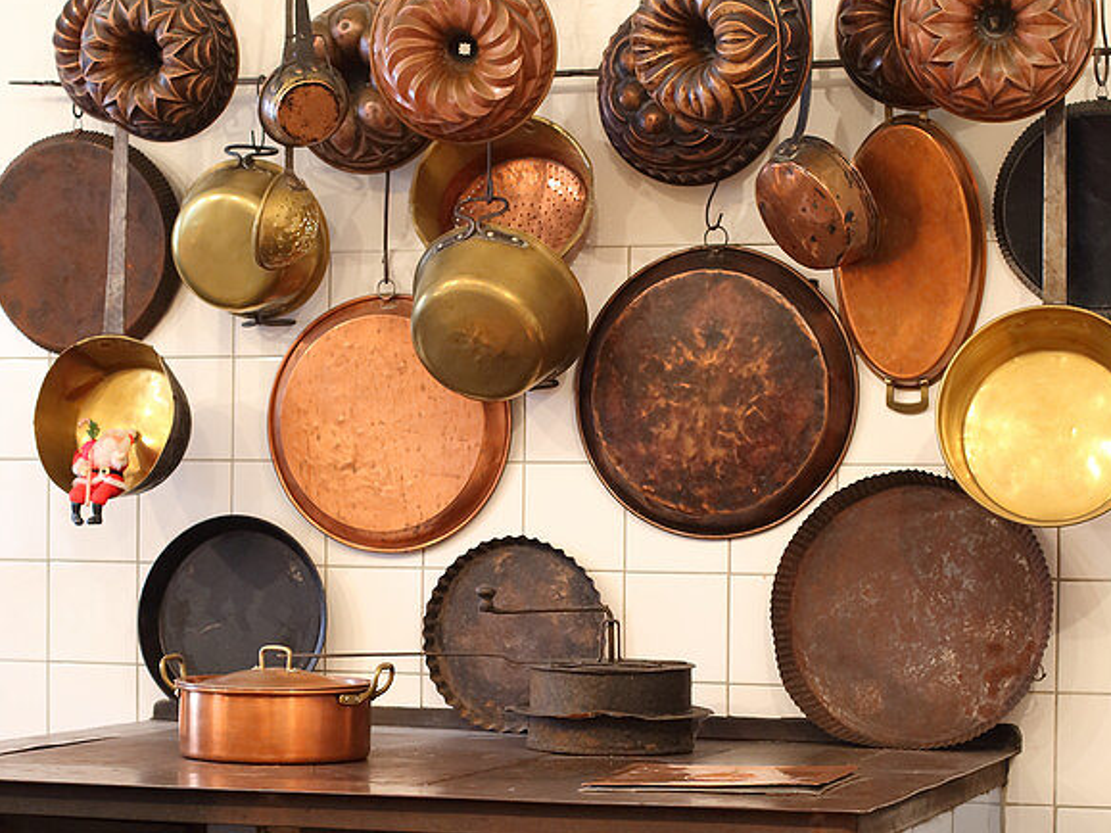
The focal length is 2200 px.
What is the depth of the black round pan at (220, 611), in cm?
344.3
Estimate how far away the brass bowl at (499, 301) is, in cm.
309.6
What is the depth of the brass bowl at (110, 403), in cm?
341.2
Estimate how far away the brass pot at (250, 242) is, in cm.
324.8
